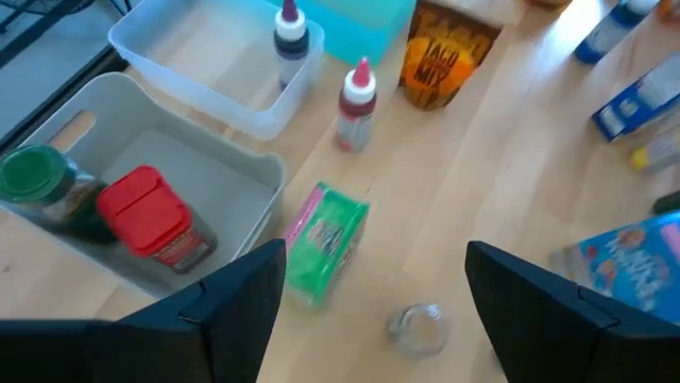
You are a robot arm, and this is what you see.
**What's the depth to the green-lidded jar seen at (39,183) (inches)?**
8.9 in

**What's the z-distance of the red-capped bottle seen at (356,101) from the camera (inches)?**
11.9 in

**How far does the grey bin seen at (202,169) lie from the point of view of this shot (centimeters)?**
35.6 cm

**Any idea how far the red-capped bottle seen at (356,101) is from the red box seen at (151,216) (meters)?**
0.188 m

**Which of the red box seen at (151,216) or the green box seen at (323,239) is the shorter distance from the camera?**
The green box

